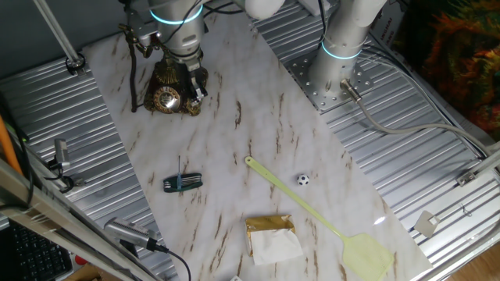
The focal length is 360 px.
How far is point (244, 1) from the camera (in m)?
0.625
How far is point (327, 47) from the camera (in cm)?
108.2
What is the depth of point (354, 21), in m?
0.956
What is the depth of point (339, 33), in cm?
101.3
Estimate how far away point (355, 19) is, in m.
0.946
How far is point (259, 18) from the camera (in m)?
0.652
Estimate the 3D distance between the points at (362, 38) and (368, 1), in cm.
16.1
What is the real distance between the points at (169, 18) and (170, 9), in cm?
2.1
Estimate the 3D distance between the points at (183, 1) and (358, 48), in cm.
60.9
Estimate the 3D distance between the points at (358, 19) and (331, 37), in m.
0.110
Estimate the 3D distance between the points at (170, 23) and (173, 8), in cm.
4.7
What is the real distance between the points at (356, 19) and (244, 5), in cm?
43.5
